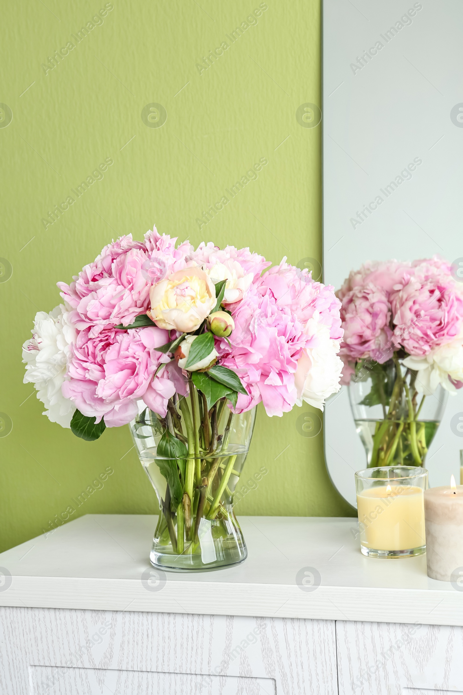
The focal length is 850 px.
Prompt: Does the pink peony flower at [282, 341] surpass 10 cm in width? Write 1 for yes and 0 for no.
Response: 1

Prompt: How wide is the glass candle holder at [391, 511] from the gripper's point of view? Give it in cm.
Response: Maybe 7.8 cm.

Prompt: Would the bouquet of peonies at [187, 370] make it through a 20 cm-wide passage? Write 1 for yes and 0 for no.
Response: 0

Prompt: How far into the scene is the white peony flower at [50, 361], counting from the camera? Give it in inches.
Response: Roughly 37.2 in.

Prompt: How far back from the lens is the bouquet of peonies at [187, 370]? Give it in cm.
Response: Its depth is about 91.1 cm.

